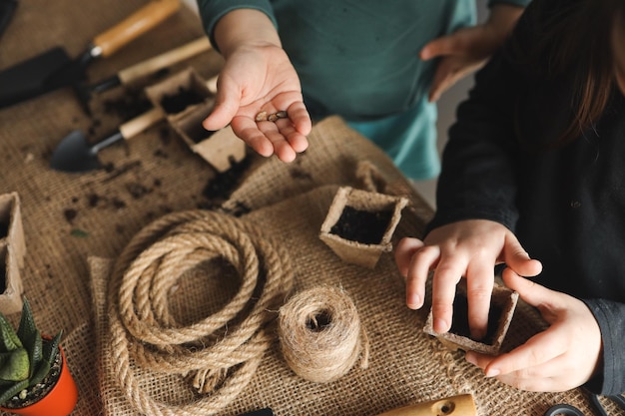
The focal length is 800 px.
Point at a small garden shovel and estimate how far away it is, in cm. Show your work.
Location: (88, 153)
Edge pixels: (50, 166), (164, 113)
Size in pixels = √((164 - 50)² + (166 - 113)²) = 126 px
True size ≈ 14.6 cm
Depth = focal length × true size / size in pixels = 800 × 14.6 / 126 = 92.7 cm
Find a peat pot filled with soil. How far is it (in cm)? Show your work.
Location: (494, 321)
Edge pixels: (438, 338), (517, 302)
Size in pixels = √((517 - 438)² + (338 - 302)²) = 87 px
True size ≈ 7.9 cm
Depth = focal length × true size / size in pixels = 800 × 7.9 / 87 = 72.6 cm
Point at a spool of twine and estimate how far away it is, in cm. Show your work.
Location: (321, 334)
Edge pixels: (305, 290), (338, 377)
Size in pixels = √((338 - 305)² + (377 - 290)²) = 93 px
True size ≈ 8.3 cm
Depth = focal length × true size / size in pixels = 800 × 8.3 / 93 = 71.4 cm
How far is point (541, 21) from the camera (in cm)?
77.3
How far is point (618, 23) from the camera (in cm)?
65.9
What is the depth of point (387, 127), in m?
1.093
